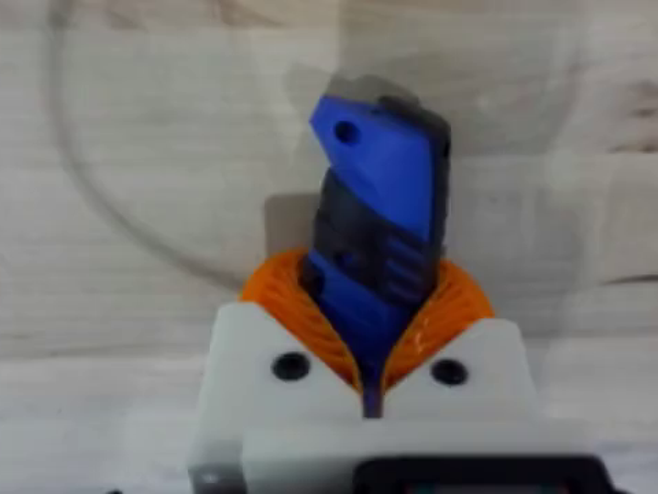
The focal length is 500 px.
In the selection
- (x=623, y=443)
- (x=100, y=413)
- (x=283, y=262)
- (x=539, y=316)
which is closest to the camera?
(x=283, y=262)

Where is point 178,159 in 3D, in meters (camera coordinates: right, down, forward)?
(-0.054, -0.032, 0.185)

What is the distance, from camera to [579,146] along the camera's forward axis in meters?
0.184

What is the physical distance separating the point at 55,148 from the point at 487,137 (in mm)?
155

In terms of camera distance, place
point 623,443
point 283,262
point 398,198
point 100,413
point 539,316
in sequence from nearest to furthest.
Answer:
point 398,198, point 283,262, point 539,316, point 100,413, point 623,443

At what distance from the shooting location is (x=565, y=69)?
0.170 meters

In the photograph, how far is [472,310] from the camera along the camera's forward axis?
0.519 feet

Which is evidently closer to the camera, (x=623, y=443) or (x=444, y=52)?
(x=444, y=52)

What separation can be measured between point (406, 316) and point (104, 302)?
129 mm

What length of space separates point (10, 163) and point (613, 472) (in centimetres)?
33.5

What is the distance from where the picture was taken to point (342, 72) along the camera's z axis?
0.170 metres

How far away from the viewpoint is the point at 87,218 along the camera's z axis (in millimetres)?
196

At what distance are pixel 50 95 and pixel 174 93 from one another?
41 millimetres

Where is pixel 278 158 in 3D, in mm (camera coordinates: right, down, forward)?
(-18, -33, 185)

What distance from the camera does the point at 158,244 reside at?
0.663ft

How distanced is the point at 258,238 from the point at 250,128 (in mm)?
44

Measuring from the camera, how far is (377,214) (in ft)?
0.514

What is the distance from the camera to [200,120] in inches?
7.00

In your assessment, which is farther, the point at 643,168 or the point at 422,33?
the point at 643,168

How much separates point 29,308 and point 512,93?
210 millimetres

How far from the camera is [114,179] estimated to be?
18.8 cm

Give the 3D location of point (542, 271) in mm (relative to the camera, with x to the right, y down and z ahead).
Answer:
(92, 10, 211)

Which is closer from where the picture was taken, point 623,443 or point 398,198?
point 398,198
